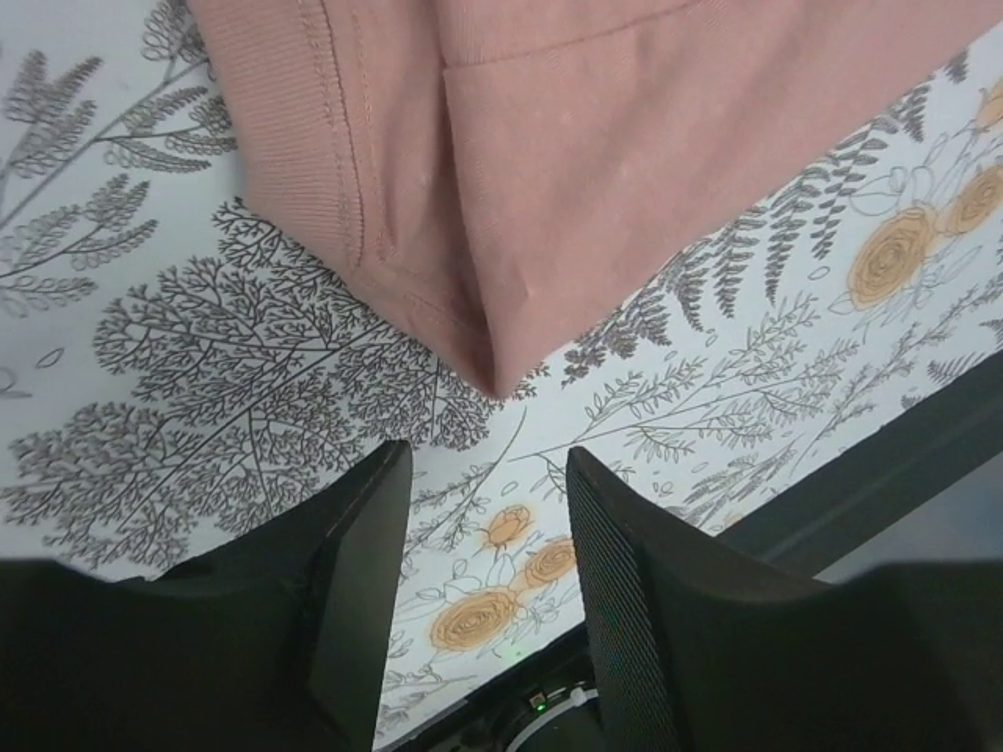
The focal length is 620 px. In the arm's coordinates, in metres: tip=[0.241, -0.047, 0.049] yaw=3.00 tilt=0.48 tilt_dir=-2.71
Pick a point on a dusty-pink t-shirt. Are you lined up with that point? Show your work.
Dusty-pink t-shirt: at (627, 141)
Where the gripper would land: (437, 380)
Offset right in the picture ≈ 0.041 m
Offset up in the picture ≈ 0.066 m
Picture right, in the arm's axes = (cos(yaw), sin(yaw)) = (cos(3.00), sin(3.00)) = (-0.990, 0.141)
Picture up, in the arm's axes = (-sin(yaw), cos(yaw)) = (-0.141, -0.990)
Move = offset right × picture right + offset up × picture up = 0.041 × (-0.990, 0.141) + 0.066 × (-0.141, -0.990) = (-0.050, -0.060) m
New position = tip + move = (0.241, -0.047) + (-0.050, -0.060) = (0.191, -0.107) m
Distance to move = √((-0.050)² + (-0.060)²) = 0.078 m
Lined up (within 0.02 m)? 0.078 ≥ 0.02, so no
